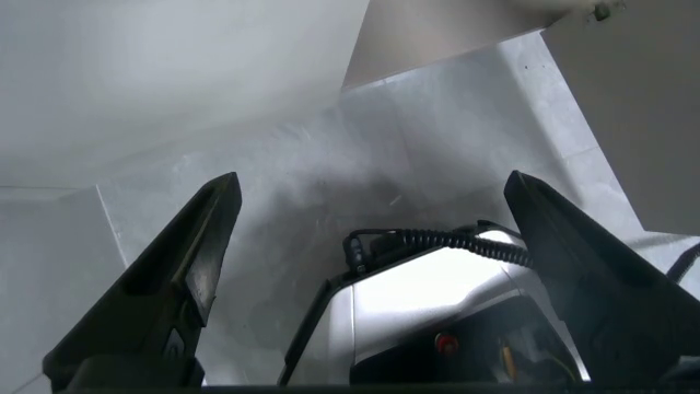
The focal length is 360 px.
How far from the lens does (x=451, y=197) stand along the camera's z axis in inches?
27.42

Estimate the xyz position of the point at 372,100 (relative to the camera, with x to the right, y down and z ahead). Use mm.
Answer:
(44, -186, 657)

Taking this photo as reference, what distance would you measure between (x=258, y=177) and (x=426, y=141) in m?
0.318

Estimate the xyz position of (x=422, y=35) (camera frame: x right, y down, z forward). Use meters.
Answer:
(0.108, -0.241, 0.519)

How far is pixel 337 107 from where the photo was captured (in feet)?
2.135

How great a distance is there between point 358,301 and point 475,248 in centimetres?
15.9

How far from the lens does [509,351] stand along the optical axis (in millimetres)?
444

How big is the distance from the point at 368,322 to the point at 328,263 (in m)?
0.229

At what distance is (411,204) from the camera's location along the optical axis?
2.246ft

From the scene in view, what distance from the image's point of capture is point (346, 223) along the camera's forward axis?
2.186 feet

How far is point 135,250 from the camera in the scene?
0.606 m

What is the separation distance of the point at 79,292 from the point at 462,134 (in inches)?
26.54

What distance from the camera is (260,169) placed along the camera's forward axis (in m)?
0.632

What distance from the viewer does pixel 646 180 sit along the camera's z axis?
22.21 inches

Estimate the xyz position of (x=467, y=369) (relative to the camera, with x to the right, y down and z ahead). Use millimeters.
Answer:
(149, 210, 444)

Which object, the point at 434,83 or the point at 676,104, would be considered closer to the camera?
the point at 676,104

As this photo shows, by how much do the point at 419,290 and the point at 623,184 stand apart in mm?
446

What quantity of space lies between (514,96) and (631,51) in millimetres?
232

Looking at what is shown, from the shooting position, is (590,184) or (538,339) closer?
(538,339)

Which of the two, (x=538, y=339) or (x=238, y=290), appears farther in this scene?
(x=238, y=290)

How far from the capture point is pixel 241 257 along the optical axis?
2.098 ft
